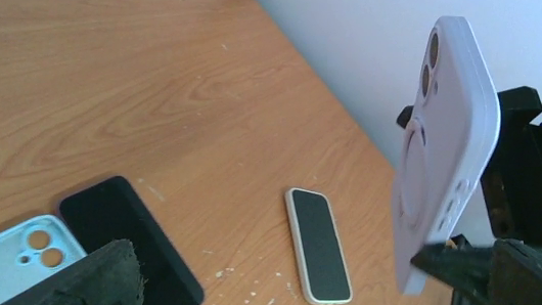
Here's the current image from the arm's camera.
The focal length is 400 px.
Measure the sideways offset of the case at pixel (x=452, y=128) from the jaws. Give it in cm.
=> right 5.3 centimetres
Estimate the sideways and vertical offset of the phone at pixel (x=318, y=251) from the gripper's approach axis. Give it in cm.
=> right 0.9 centimetres; down 29.4 centimetres
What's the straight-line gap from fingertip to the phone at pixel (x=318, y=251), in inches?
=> about 17.1 inches
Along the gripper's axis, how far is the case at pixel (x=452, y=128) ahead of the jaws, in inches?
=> about 2.5 inches
